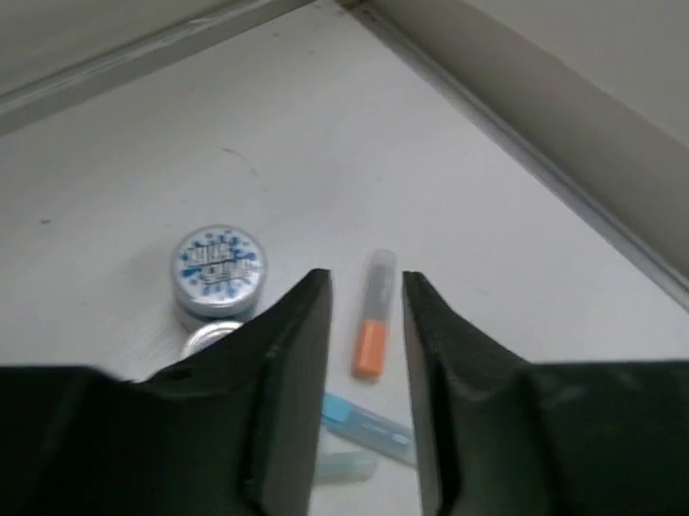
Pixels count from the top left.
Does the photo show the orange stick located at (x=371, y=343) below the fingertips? yes
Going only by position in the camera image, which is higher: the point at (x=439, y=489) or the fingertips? the fingertips
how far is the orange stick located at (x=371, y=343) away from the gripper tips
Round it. 27 cm
